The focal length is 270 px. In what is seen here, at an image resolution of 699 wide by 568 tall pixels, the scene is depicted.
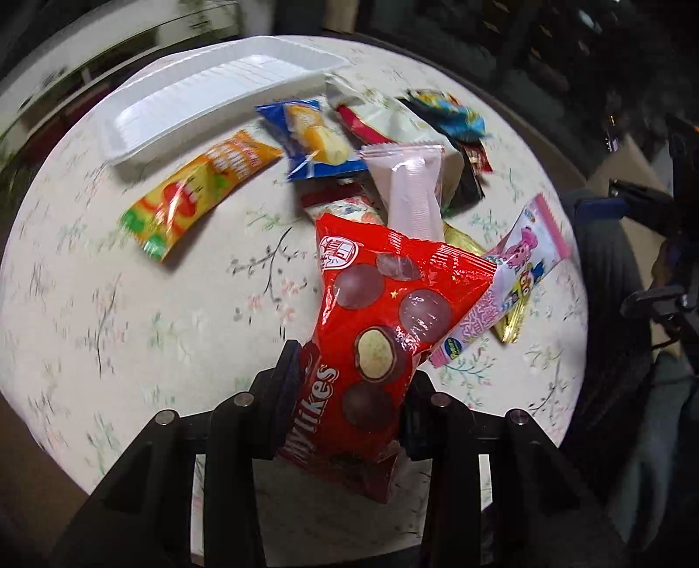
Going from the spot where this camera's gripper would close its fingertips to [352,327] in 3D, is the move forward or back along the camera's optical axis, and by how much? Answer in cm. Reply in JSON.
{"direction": "back", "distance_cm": 5.4}

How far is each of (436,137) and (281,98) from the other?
6.90 inches

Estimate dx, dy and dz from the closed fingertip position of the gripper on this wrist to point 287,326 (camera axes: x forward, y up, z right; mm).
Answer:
(15, 11, -29)

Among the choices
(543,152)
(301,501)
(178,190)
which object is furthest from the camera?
(543,152)

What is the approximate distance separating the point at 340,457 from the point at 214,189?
0.548ft

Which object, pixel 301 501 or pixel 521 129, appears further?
pixel 521 129

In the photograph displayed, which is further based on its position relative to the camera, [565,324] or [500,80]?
[500,80]

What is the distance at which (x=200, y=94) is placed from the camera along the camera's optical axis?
9.28 inches

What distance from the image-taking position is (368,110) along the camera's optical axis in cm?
19.6

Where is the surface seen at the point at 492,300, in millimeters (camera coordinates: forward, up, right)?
(133, -10, 83)

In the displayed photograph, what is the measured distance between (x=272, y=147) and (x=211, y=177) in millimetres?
59

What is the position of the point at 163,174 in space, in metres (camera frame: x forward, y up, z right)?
(0.179, 0.092, -0.151)

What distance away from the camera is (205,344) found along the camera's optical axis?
0.438 ft

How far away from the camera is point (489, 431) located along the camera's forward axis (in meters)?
0.06

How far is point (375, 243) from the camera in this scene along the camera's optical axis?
9.5 cm

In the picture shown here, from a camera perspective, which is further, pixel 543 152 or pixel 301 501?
pixel 543 152

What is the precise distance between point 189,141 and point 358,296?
0.748ft

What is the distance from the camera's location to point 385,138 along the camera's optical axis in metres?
0.18

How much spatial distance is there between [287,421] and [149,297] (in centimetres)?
12.5

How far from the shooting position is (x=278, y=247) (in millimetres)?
166

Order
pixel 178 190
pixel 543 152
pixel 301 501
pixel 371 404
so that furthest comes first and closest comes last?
pixel 543 152 > pixel 178 190 > pixel 301 501 > pixel 371 404

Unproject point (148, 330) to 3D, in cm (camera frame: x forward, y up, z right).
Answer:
(12.9, -2.8, -11.4)

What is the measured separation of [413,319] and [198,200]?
14.5 cm

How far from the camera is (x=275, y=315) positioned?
14.7 cm

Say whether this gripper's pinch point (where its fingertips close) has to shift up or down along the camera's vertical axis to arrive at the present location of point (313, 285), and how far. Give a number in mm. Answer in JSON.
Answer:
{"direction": "up", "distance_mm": 34}

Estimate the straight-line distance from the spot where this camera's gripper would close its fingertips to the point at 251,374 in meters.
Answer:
0.05

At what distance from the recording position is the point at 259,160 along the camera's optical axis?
178mm
